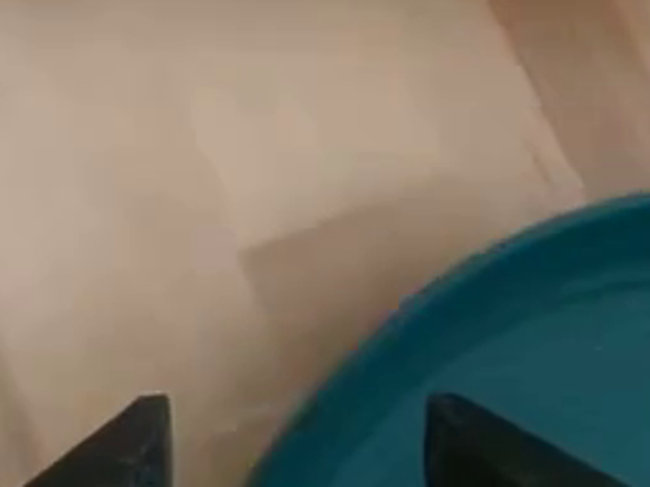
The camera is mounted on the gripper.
The scene depth at the surface at x=633, y=105 is 6.5 inches.
The scene depth at the surface at x=547, y=369 is 5.7 inches.
The scene depth at the teal plate at x=643, y=455 is 5.9 inches.
The scene depth at the surface at x=166, y=224 is 5.5 inches.
The scene depth at the surface at x=257, y=361 is 5.5 inches.
The scene depth at the surface at x=351, y=427 is 5.2 inches.
